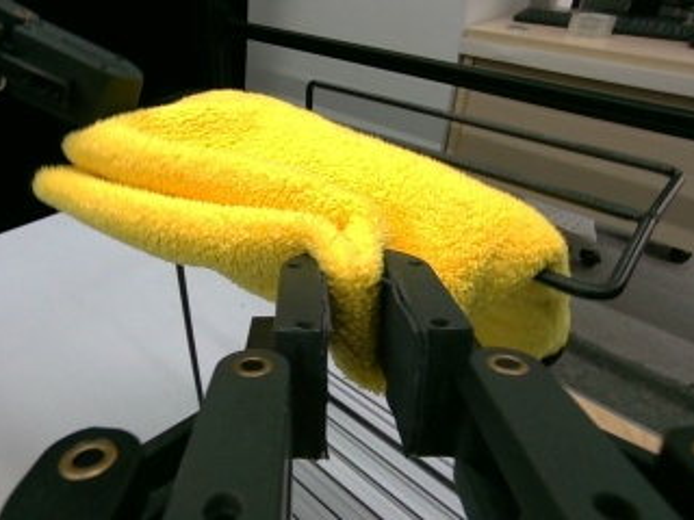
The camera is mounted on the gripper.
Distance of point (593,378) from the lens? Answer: 130.3 centimeters
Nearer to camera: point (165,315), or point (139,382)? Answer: point (139,382)
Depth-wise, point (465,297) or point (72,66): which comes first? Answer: point (465,297)
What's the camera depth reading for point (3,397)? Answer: 38.0 centimeters
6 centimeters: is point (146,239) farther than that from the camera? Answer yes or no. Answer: yes
